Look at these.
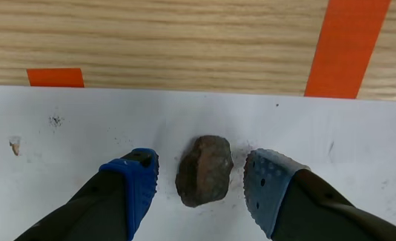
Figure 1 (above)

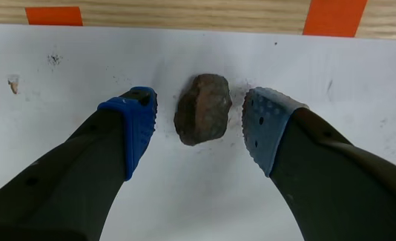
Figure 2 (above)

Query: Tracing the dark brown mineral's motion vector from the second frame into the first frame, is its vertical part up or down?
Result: down
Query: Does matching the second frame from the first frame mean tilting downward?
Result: yes
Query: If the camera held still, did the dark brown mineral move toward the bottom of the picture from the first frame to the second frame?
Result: no
